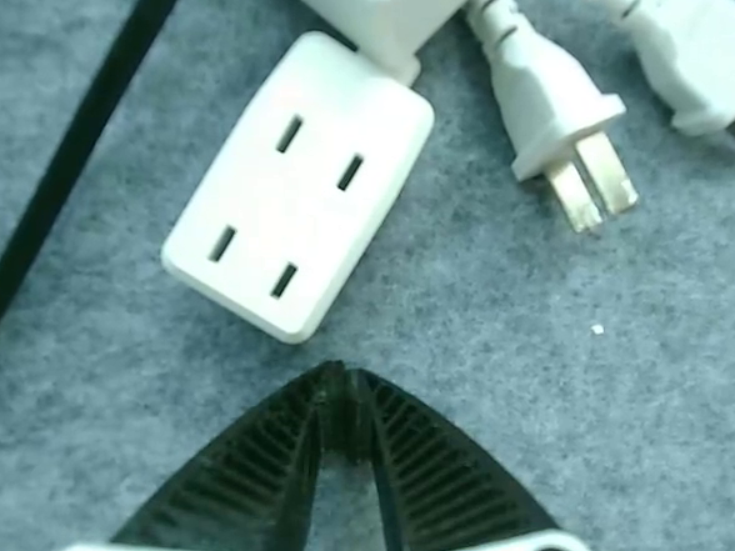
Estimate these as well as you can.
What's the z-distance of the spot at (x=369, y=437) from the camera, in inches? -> 4.3 inches.
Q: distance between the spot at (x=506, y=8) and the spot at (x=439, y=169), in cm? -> 3.3 centimeters.
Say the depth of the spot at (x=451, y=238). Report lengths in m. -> 0.118 meters.
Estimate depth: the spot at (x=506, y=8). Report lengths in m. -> 0.108 meters.
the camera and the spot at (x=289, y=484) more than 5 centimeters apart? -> Yes.
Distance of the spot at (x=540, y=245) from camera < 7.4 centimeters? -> No.
